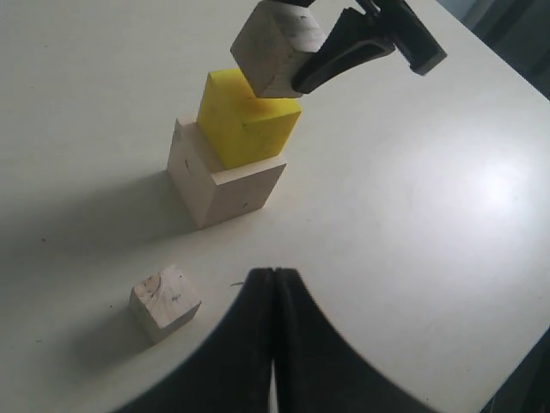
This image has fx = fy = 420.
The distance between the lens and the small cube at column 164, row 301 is 33 cm.
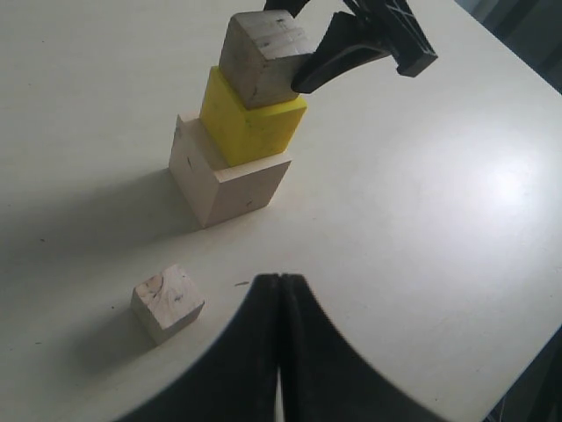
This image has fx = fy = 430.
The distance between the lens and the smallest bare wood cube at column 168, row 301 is 33 cm.
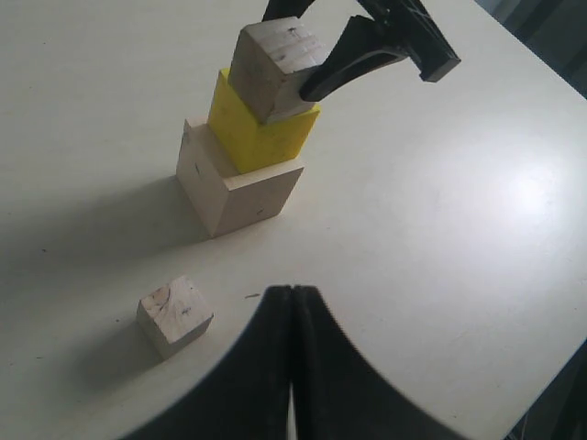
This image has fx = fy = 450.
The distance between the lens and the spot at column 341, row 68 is 29 cm.
